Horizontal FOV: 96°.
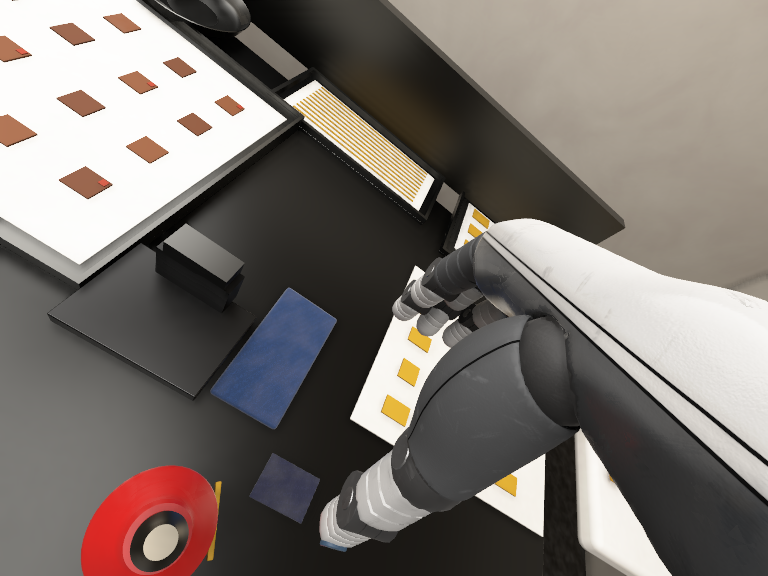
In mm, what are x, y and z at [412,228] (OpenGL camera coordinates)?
(82, 171, -992)

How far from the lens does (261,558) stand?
1.565 feet

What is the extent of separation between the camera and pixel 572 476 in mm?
1888

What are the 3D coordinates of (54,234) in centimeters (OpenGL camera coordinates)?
(-49.0, 8.0, -51.2)

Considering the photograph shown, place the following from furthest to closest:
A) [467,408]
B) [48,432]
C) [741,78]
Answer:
[741,78], [48,432], [467,408]

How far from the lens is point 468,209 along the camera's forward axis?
1.177m

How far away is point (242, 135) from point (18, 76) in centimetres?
36.4

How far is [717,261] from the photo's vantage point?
1800mm

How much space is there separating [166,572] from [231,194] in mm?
648

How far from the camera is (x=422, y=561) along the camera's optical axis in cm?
58.5

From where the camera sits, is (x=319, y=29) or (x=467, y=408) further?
(x=319, y=29)

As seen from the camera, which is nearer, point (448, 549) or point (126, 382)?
point (126, 382)

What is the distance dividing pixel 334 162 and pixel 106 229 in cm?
56.2

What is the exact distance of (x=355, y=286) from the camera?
78.5cm

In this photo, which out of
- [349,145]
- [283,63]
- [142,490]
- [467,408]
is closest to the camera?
[467,408]

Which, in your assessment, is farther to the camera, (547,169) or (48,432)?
(547,169)

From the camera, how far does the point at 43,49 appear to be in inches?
25.19

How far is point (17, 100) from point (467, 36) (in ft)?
5.109

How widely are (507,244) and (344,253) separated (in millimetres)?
694

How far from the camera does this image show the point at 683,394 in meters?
0.065

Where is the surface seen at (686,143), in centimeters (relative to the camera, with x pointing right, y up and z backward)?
(132.0, 63.1, -150.2)

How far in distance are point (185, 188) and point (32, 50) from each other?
14.10 inches

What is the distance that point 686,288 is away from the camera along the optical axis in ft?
0.250
